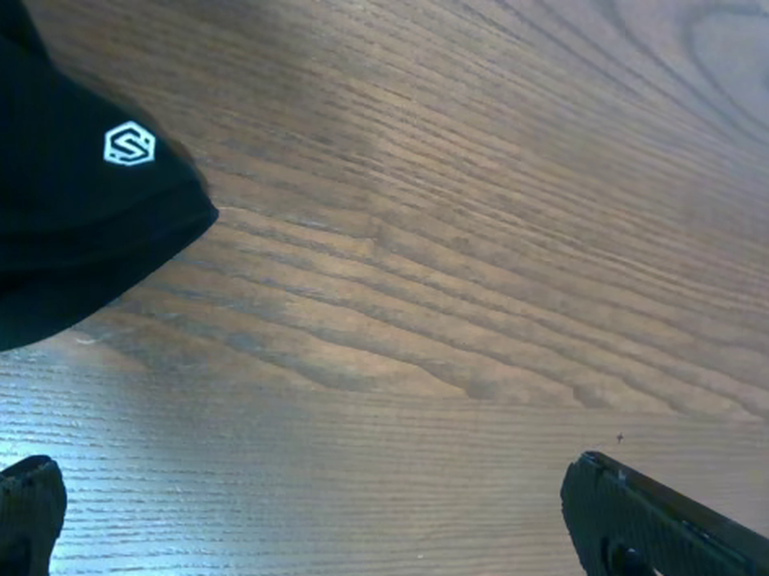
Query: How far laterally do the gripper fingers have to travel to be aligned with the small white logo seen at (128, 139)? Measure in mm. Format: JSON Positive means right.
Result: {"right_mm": -67}
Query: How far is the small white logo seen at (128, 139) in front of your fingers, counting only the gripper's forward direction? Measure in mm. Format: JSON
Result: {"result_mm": 124}
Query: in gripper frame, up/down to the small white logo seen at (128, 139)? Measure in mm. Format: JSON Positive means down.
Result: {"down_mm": -39}
